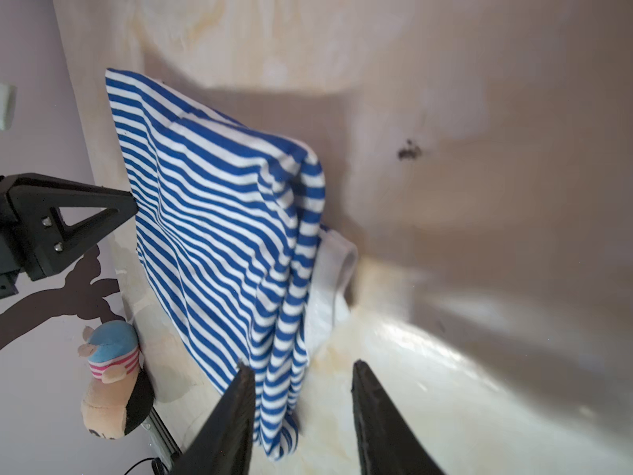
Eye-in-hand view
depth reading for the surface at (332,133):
11.1 centimetres
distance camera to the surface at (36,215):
19.4 centimetres
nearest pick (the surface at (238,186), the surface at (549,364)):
the surface at (549,364)
